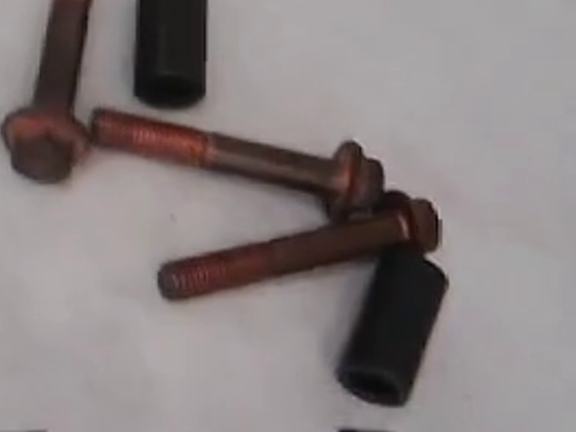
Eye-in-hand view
Guess how far the surface at (314, 69) is from the lens.
A: 0.151 m
B: 0.283 m
C: 0.043 m
D: 0.081 m
B
Checking: how far is the surface at (156, 356) from my camera right now?
A: 0.236 m
B: 0.114 m
C: 0.164 m
D: 0.079 m
A
which of the surface at (163, 16) and the surface at (318, 18) does the camera see from farther away
A: the surface at (163, 16)
B: the surface at (318, 18)
B
